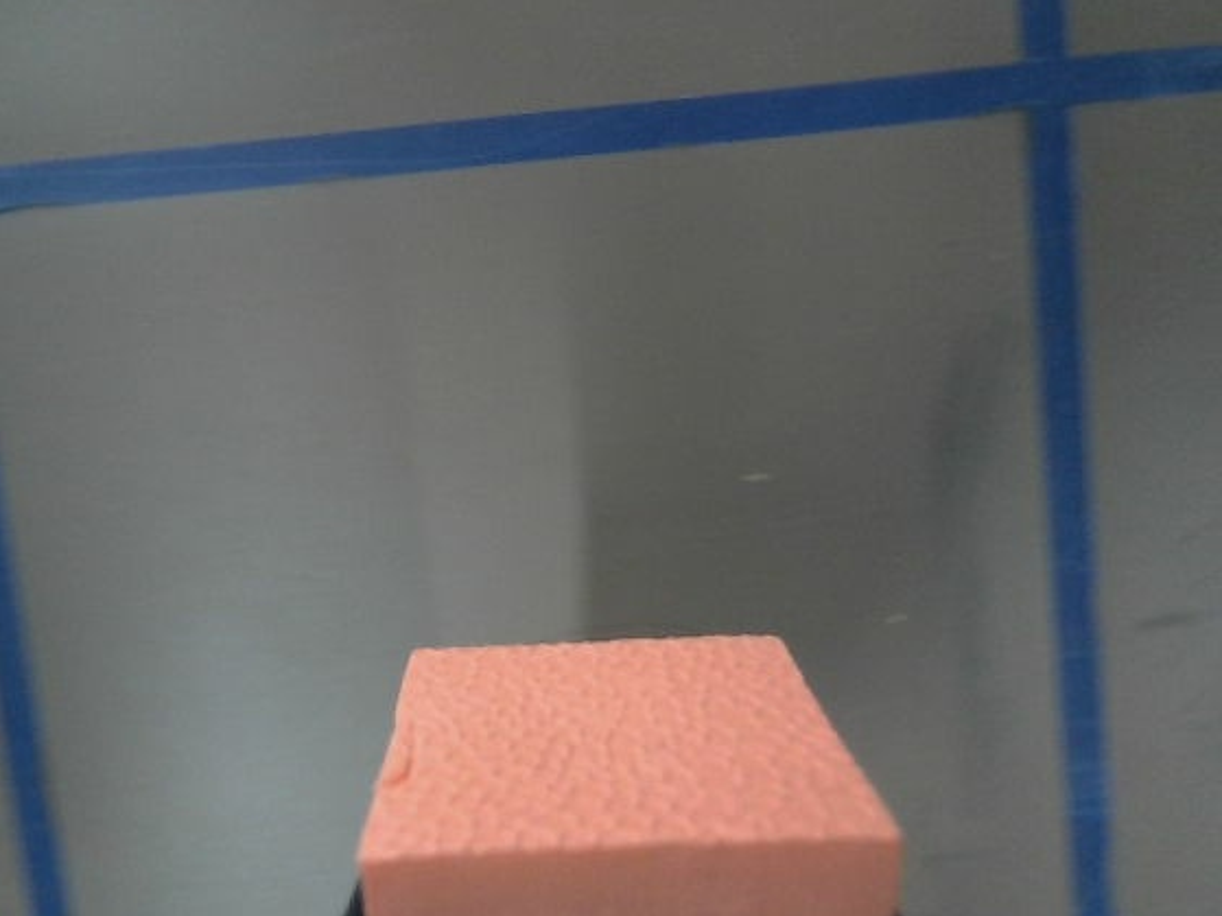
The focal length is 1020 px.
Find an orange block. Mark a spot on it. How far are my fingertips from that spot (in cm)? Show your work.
Where the fingertips would meet: at (602, 869), depth ≈ 16.0 cm
Orange block: at (621, 834), depth ≈ 11.4 cm
Forward = object depth − fingertip depth = 11.4 − 16.0 = -4.6 cm
Right of the fingertips ≈ -0.1 cm
Down from the fingertips ≈ -2.1 cm
Straight-line distance = √(forward² + right² + down²) = √((-4.6)² + (-0.1)² + (-2.1)²) = 5.1 cm
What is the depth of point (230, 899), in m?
0.240
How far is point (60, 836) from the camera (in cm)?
24.0
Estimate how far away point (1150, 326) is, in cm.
21.9
